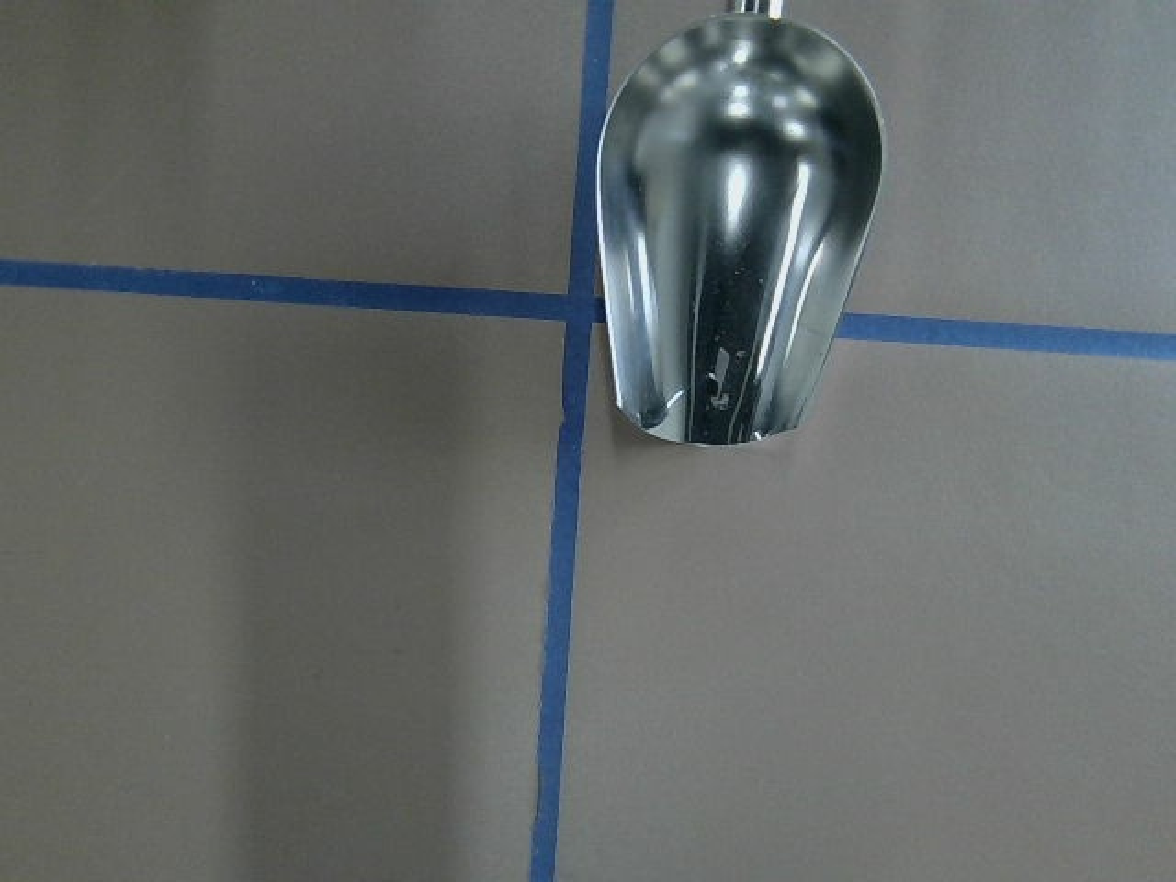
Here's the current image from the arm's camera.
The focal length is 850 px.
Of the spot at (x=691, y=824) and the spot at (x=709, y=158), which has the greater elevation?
the spot at (x=709, y=158)
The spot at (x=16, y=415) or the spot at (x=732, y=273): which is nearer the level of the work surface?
the spot at (x=16, y=415)
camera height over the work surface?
0.330 m
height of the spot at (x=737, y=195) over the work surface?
0.035 m
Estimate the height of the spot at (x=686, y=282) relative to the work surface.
0.026 m
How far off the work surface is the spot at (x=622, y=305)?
0.023 m
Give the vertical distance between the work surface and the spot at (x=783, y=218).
0.035 m
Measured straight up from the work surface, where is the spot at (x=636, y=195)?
0.029 m
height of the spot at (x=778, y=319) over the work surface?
0.029 m
